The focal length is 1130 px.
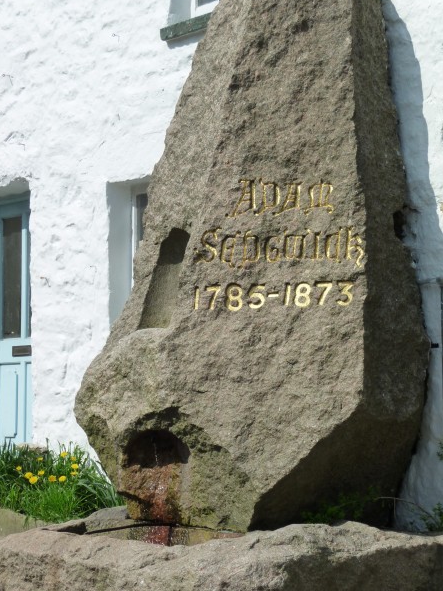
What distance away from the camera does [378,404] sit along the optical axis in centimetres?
432

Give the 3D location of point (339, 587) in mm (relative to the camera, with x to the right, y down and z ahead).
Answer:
(406, 1004, 3865)

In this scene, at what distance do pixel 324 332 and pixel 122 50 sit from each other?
2937mm

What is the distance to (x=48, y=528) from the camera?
4739mm

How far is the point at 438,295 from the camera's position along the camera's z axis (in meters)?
4.74

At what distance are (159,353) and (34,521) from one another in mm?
1831

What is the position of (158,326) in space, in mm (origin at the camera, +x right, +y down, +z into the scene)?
(-280, 138, 5007)

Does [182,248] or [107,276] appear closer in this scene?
[182,248]

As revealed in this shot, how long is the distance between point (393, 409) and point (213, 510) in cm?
82

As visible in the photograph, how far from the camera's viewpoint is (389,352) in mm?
4465

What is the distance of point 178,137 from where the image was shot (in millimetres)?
5120

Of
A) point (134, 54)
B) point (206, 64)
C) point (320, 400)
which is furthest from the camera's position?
point (134, 54)

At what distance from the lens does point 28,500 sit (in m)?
6.13

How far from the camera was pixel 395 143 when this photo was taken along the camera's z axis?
4.90 m

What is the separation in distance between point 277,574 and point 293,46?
87.9 inches

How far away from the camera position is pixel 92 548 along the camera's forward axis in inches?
167

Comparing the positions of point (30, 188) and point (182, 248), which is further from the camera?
point (30, 188)

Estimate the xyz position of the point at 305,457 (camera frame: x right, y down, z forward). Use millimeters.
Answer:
(318, 613, 4260)

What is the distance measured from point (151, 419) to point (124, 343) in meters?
0.39

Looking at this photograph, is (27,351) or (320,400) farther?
(27,351)

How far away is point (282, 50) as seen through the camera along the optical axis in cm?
476

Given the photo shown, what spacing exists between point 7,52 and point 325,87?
11.1 feet

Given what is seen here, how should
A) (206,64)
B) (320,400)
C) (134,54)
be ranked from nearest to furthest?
(320,400)
(206,64)
(134,54)
